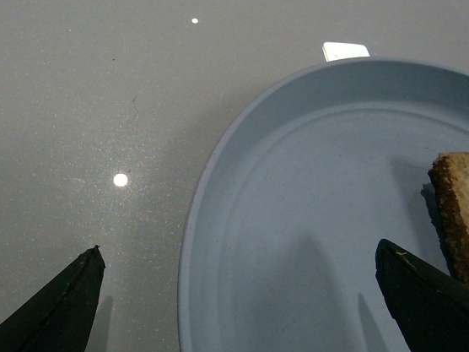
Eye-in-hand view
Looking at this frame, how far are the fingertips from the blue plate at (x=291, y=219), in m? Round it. ~0.04 m
